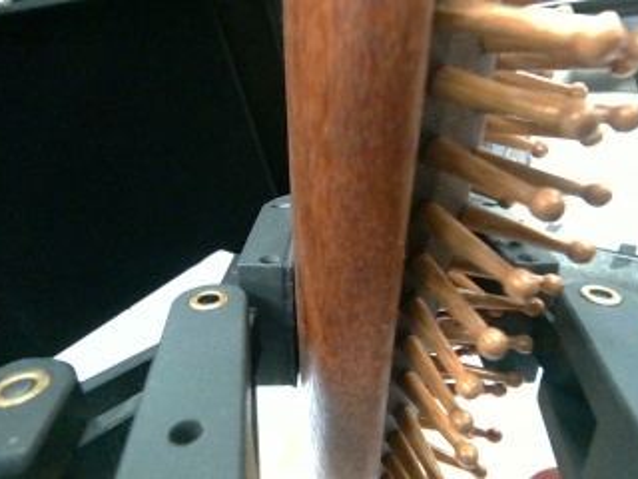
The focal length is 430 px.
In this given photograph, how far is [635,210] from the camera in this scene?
1542 mm

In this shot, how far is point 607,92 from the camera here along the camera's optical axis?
2.705 meters

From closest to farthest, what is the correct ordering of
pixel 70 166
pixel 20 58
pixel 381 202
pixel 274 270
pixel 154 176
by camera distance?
1. pixel 381 202
2. pixel 274 270
3. pixel 20 58
4. pixel 70 166
5. pixel 154 176

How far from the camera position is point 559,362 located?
7.6 centimetres

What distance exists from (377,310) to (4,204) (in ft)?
3.684

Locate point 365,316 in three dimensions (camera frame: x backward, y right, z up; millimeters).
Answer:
(-67, 7, -12)

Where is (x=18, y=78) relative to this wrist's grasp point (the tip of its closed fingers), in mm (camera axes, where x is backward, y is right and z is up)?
(-789, -612, 327)

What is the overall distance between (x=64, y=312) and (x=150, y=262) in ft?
0.750

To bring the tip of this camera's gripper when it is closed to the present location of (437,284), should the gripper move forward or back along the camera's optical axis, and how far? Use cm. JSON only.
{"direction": "back", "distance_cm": 4.1}

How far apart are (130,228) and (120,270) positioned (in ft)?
0.374

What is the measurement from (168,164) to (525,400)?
3.509 feet

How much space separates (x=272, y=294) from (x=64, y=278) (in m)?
1.168

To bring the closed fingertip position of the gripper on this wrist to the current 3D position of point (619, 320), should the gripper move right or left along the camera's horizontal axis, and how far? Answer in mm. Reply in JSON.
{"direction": "right", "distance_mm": 32}

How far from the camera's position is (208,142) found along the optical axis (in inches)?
47.46

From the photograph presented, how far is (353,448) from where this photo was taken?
8.5 centimetres

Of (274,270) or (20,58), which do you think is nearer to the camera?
(274,270)

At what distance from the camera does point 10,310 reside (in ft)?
3.388

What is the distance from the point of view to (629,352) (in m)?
0.060

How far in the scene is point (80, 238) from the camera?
1.076 metres

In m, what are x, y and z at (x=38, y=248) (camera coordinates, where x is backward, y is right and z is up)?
(-1.028, -0.636, -0.020)

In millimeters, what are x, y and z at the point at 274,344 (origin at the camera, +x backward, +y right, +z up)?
(-86, -9, -21)

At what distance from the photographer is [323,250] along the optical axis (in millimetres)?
63

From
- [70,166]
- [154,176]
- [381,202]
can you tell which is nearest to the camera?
[381,202]

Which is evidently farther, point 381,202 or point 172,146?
point 172,146

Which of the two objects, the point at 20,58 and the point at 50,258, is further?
the point at 50,258

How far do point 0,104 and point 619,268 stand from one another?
1695 mm

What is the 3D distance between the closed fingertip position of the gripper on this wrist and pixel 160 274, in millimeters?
1211
